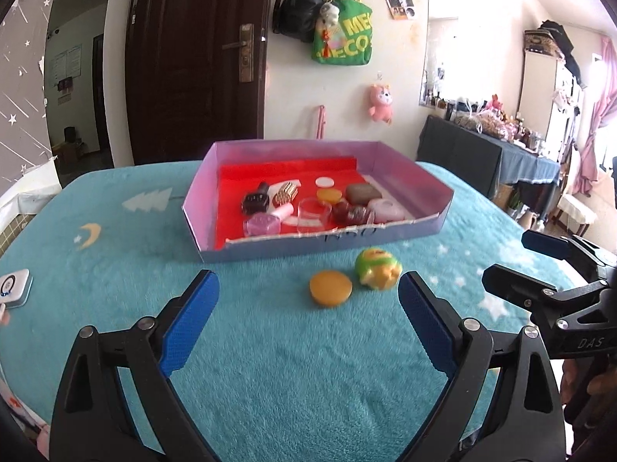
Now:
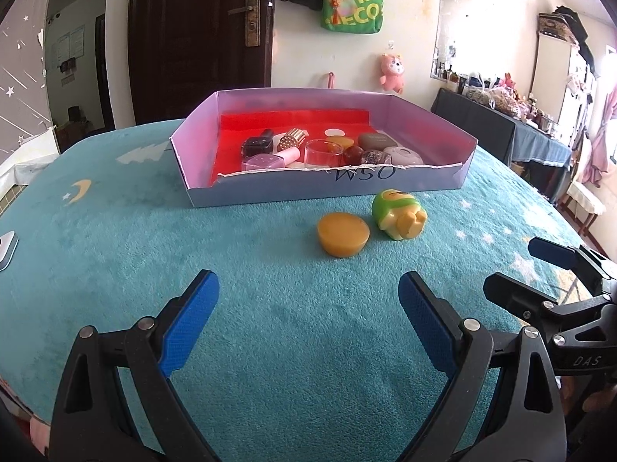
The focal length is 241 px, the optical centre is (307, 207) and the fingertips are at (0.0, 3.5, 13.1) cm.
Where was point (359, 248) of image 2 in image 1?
[343, 300]
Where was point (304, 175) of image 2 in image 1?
[297, 239]
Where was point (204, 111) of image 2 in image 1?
[206, 166]
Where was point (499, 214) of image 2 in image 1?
[474, 255]
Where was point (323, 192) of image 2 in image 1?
[314, 248]
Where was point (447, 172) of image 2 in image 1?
[424, 223]
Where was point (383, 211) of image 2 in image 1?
[364, 270]
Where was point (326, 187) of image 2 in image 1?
[317, 246]
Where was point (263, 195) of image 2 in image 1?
[263, 253]
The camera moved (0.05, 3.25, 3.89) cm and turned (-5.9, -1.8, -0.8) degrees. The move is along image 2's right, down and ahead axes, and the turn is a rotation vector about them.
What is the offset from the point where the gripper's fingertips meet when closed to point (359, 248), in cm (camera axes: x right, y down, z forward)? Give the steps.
Same point in image 1: (343, 300)
Lens distortion: too large to triangulate
Depth by eye ≈ 16.1 cm
Right of the camera = (x − centre x) × depth / focal length = (359 − 307) × 16.1 / 241 = 3.5 cm
Down from the camera = (y − centre y) × depth / focal length = (248 − 207) × 16.1 / 241 = 2.7 cm
From the fingertips = (right, down, depth) − fingertips = (3.5, 2.7, 16.1) − (0.0, 3.5, 13.1) = (3.5, -0.8, 3.0) cm
Is that point where the fingertips would close? no
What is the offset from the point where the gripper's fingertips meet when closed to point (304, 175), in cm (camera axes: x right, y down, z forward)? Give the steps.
Same point in image 1: (297, 239)
Lens distortion: small
Without the rotation = (297, 239) rotated by (5.9, 1.8, 0.8) degrees = (304, 214)
Disparity in y = 214 − 175 = 39 px
Pixels from centre = 214 − 207 = 7 px
Depth = (focal length × move down − pixels from centre × move ahead) / disparity = (241 × 3.25 − 7 × 3.89) / 39 = (783.25 − 27.23) / 39 = 756.02 / 39 = 19.4 cm
Right of the camera = (x − centre x) × depth / focal length = (304 − 307) × 19.4 / 241 = -0.2 cm
Down from the camera = (y − centre y) × depth / focal length = (175 − 207) × 19.4 / 241 = -2.6 cm
From the fingertips = (right, down, depth) − fingertips = (-0.2, -2.6, 19.4) − (0.0, 3.5, 13.1) = (-0.2, -6.1, 6.3) cm
Is that point where the fingertips would close? no
